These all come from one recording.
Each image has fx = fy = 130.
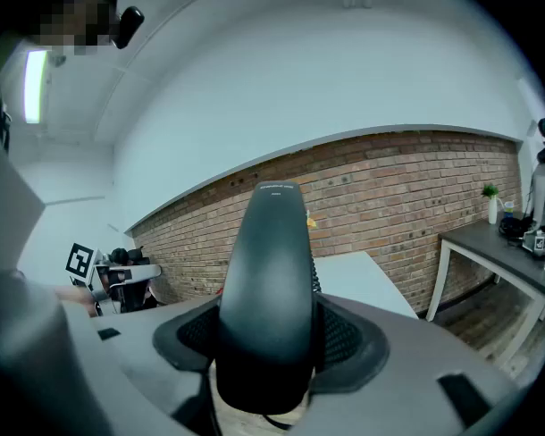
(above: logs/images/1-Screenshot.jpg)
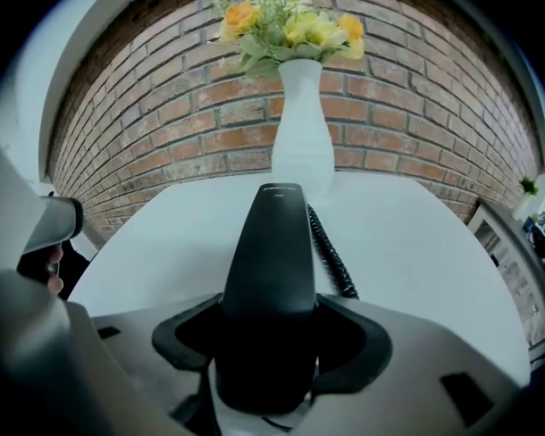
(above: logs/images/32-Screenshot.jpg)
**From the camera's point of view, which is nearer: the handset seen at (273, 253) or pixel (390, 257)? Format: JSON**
{"estimate": "handset seen at (273, 253)"}

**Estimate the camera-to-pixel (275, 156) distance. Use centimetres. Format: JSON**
{"estimate_cm": 20.1}

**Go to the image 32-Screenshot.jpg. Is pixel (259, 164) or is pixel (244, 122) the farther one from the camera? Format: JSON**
{"estimate": "pixel (259, 164)"}

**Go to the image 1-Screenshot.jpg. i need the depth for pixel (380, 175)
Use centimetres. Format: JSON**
{"estimate_cm": 64.5}

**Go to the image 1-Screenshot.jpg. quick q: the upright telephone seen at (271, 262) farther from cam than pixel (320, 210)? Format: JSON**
{"estimate": false}

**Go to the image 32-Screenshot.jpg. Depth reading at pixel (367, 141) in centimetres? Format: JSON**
{"estimate_cm": 27.0}

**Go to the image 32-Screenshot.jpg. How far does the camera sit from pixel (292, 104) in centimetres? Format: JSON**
{"estimate_cm": 14.7}

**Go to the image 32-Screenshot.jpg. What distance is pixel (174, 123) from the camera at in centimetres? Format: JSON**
{"estimate_cm": 27.5}

